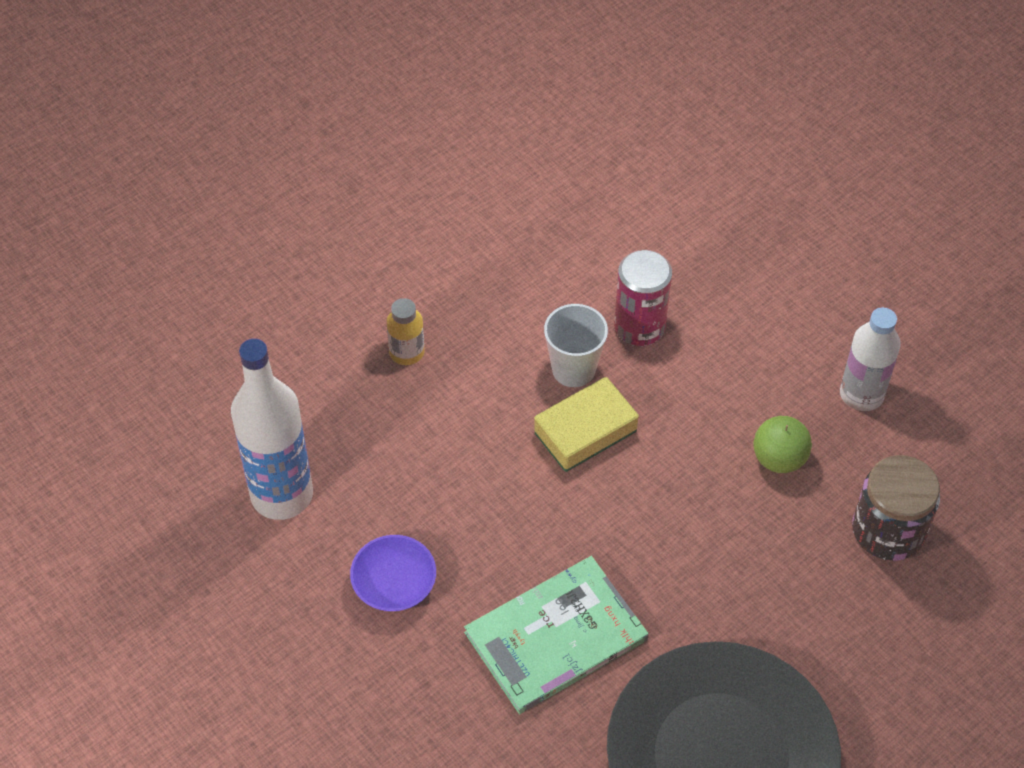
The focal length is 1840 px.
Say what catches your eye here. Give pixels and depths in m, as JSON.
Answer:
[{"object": "book", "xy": [555, 634], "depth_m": 2.102}]

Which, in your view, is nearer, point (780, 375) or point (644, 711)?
point (644, 711)

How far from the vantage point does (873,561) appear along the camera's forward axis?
2.172 meters

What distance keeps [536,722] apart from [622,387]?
1.523 feet

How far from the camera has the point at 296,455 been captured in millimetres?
2110

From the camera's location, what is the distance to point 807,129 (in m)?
2.549

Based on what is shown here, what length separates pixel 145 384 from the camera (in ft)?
7.578

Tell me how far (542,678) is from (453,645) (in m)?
0.113

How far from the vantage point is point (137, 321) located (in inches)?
93.07

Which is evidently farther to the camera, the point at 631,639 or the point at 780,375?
the point at 780,375

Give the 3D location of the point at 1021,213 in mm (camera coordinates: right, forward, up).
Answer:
(683, 2467, 229)

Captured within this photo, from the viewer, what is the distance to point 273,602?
2.140 metres

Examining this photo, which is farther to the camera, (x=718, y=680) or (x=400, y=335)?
(x=400, y=335)

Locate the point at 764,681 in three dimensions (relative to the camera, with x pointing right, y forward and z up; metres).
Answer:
(0.284, 2.072, -0.335)

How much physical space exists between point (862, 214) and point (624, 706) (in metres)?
0.799

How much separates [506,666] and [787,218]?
761mm

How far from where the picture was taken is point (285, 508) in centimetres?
218.2

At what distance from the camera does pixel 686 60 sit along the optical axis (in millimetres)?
2621
